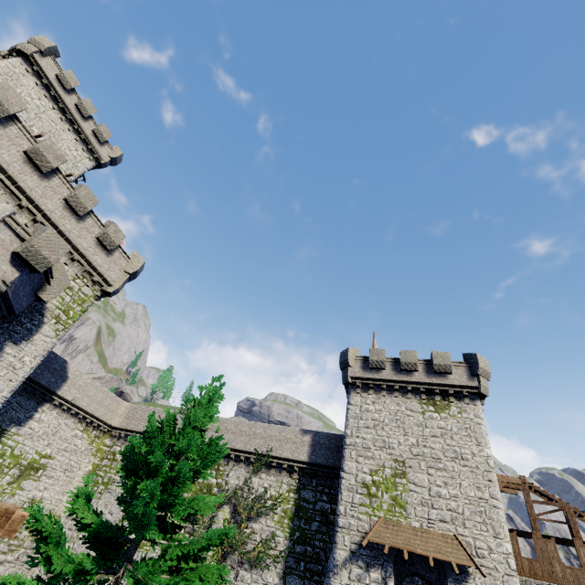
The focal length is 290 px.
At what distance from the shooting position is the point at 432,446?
67.8 ft

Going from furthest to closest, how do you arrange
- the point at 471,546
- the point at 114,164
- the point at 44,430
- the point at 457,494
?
the point at 114,164 → the point at 44,430 → the point at 457,494 → the point at 471,546

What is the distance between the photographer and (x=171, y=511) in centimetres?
654

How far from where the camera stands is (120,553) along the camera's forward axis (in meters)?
7.00

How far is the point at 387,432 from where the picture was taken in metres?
22.0

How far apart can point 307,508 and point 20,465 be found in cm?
2345

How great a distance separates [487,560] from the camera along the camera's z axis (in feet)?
53.2

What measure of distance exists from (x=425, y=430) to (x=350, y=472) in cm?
628

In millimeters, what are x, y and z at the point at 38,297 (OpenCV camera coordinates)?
(-14065, 279, 16219)

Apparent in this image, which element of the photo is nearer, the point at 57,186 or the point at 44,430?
the point at 57,186

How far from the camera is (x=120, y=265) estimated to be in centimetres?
2291

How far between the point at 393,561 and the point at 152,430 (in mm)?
18124

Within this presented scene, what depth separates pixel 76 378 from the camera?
90.4 ft

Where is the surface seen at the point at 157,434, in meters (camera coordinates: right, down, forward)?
(-3.56, 3.75, 7.71)

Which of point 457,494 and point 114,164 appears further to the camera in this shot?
point 114,164

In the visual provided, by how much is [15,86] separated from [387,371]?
41025 mm

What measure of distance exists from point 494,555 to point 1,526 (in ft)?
74.0

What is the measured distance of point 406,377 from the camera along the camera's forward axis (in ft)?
78.9

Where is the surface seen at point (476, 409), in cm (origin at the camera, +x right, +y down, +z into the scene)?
(1360, 867, 2159)

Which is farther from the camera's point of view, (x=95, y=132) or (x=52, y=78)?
(x=95, y=132)

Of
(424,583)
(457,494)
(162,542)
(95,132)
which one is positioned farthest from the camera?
(95,132)

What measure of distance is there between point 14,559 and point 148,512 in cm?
3005

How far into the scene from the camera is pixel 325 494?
74.6ft
